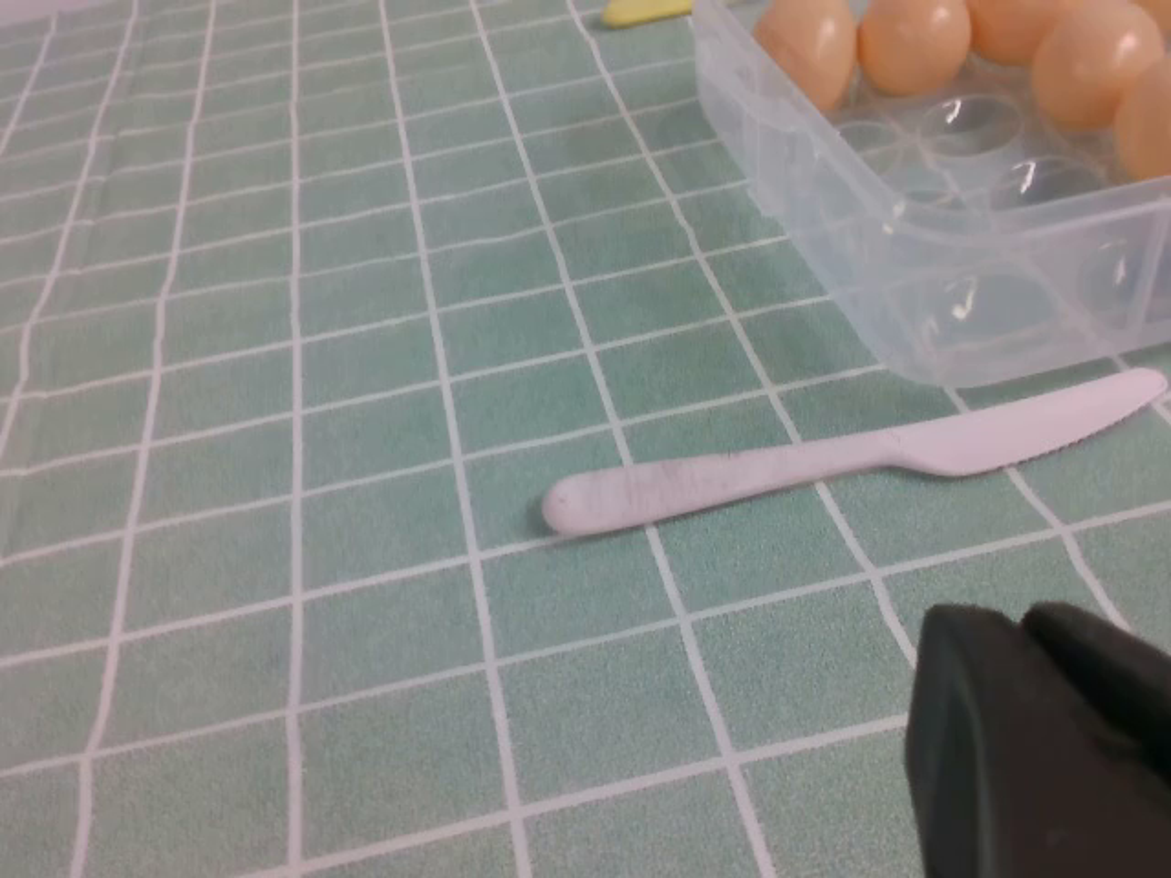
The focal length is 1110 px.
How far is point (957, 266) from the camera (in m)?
0.281
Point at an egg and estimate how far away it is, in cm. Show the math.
Location: (912, 41)
Endpoints: (859, 47), (968, 47)
Size in pixels = 968 - 859 = 109 px
Real size: about 4.0 cm
Depth = focal length * real size / size in pixels = 1110 * 4.0 / 109 = 40.7 cm
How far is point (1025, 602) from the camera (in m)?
0.256
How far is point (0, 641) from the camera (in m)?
0.292
